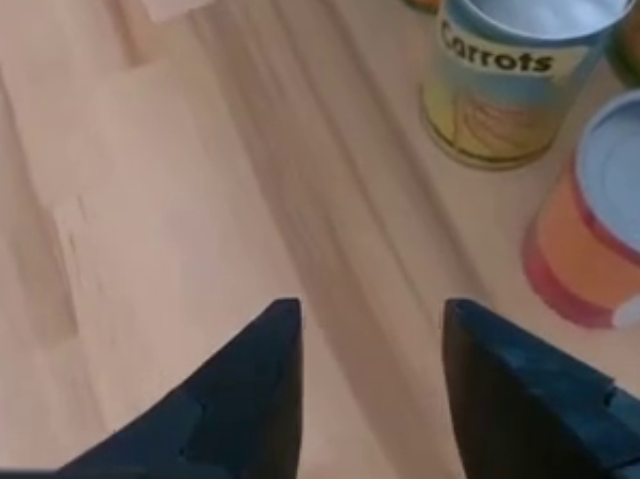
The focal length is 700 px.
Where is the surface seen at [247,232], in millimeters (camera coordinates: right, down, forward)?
(-38, -4, 369)

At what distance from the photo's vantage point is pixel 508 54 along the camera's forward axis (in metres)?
0.247

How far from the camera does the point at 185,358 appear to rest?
0.346 meters

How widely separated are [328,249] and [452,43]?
0.441 ft

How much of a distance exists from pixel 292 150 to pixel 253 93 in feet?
0.144

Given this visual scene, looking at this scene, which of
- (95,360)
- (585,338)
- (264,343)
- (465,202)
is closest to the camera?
(264,343)

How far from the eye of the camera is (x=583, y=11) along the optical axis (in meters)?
0.240

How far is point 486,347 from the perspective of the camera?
0.288 feet

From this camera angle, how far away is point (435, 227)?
36.6 centimetres

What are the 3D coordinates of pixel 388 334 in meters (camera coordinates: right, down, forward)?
(0.034, 0.046, 0.347)

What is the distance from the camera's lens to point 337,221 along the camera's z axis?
36.9 cm

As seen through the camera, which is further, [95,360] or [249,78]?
[249,78]

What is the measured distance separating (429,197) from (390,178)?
0.023 m

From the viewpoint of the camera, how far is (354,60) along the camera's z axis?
40.3 cm

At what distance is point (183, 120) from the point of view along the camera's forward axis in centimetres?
39.3

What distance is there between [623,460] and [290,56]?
37.0 centimetres

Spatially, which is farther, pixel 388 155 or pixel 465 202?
pixel 388 155

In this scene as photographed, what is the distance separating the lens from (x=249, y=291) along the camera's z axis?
1.172 ft

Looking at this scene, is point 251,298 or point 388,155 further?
point 388,155

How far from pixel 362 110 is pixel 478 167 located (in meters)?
0.093

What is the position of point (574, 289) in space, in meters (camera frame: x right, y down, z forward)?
(0.099, 0.019, 0.274)

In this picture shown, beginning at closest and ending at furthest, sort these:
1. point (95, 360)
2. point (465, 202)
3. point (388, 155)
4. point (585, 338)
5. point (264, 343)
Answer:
point (264, 343) → point (585, 338) → point (465, 202) → point (95, 360) → point (388, 155)

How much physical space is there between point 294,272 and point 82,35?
200 millimetres
